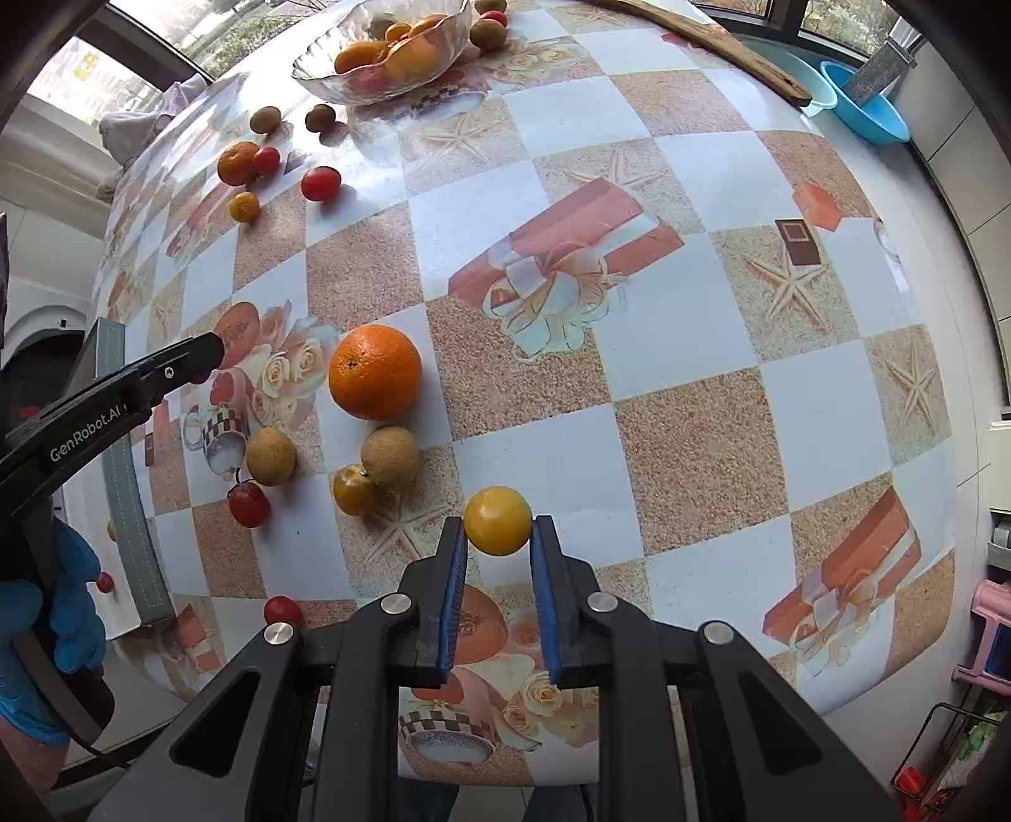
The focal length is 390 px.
Q1. Someone ordered these by distance from the lens, farthest first: the yellow tomato at 496,518, then the small red tomato at 321,184. Is that wrong or correct?
A1. Wrong.

Q2. Would it be a mistake to describe the yellow tomato at 496,518 as being to the left of the small red tomato at 321,184 in this photo?
A2. Yes.

Q3. Suppose a leash fixed at the camera lets a toy go as far as the small red tomato at 321,184 at most. Could the toy get to the yellow tomato at 496,518?
A3. Yes.

Q4. If sunlight bounced off a mirror at the small red tomato at 321,184 and landed on the yellow tomato at 496,518, which way in the frame would the reflected light travel, right or left?
A4. Right.

